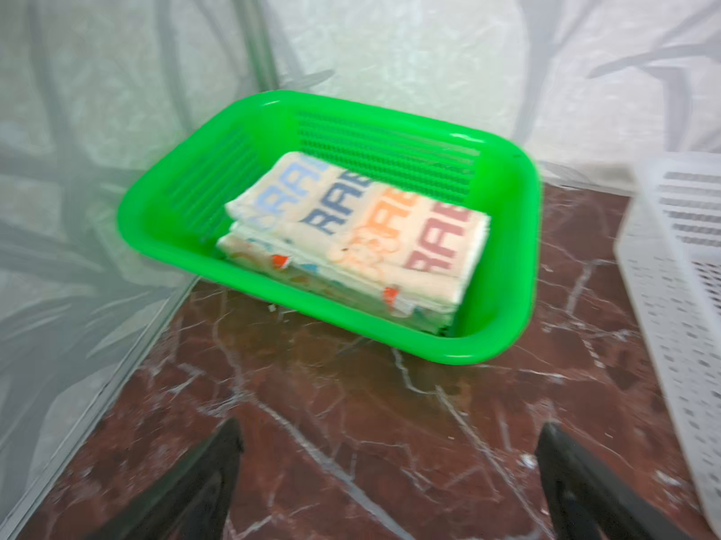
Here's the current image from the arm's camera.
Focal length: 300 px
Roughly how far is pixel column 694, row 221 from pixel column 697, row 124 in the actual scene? roughly 13.9 cm
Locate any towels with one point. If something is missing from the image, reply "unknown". column 353, row 234
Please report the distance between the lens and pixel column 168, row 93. roughly 36.5 cm
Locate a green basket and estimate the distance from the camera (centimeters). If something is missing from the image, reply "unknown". column 448, row 353, 20.2 cm
